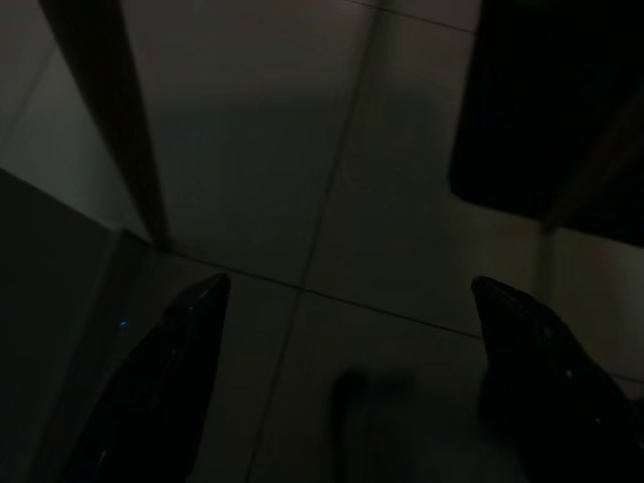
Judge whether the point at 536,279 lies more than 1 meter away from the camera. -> No
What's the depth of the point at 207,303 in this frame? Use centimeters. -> About 9.5 centimeters.
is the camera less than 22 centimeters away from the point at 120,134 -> No
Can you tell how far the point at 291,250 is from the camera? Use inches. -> 27.1 inches, roughly.
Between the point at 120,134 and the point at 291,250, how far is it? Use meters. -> I'd say 0.359 meters.
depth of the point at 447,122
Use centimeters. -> Looks like 78.0 centimeters.
